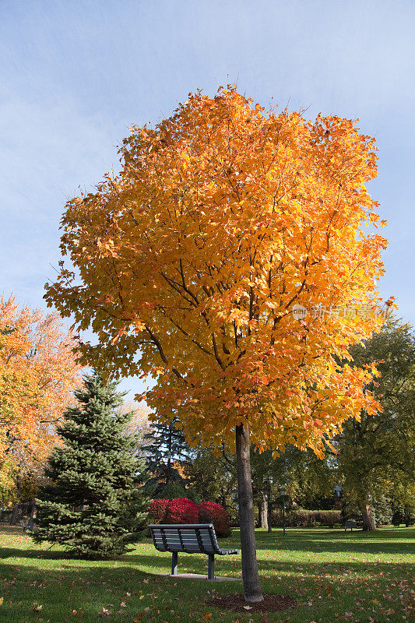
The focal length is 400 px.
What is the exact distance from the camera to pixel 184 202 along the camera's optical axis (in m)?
6.31

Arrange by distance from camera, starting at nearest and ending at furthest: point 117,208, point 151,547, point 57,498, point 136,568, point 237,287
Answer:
point 237,287 < point 117,208 < point 136,568 < point 57,498 < point 151,547

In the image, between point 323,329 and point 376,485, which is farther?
point 376,485

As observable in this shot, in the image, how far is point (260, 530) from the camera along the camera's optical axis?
31.0 metres

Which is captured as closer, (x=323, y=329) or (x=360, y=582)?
(x=323, y=329)

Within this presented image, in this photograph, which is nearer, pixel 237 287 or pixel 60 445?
pixel 237 287

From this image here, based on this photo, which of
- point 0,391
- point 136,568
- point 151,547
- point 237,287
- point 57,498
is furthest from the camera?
point 0,391

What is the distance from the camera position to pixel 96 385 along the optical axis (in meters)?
13.3

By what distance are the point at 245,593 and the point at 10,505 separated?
115 feet

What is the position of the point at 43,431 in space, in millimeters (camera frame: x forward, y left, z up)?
(22422, 9137, -6647)

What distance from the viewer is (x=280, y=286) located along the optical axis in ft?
21.7

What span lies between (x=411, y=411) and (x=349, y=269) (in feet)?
56.7

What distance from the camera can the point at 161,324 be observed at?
293 inches

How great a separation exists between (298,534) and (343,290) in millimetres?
23729

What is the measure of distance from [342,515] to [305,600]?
34.6 meters

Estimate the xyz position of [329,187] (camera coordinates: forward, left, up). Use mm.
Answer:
(6648, -2016, 2048)

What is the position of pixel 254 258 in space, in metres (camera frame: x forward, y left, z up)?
(6.10, -0.72, 0.81)

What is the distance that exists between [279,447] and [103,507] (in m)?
6.94

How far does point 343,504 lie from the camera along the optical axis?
121ft

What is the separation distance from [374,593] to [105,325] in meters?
6.03

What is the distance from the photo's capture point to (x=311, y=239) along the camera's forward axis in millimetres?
6090

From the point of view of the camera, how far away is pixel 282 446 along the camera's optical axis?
6.79 metres

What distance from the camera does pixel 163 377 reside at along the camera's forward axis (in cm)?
696
